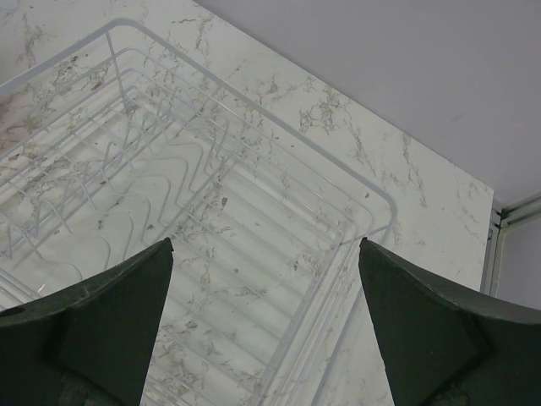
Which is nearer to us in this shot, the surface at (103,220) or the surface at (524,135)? the surface at (103,220)
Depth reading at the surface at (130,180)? approximately 42.6 cm
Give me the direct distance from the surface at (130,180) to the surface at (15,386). approximately 39.3 cm
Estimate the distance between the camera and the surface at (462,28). approximately 44.9 cm
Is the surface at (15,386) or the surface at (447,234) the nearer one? the surface at (15,386)
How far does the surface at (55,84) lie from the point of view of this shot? approximately 45.5 cm
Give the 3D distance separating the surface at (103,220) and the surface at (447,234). approximately 51.2 cm
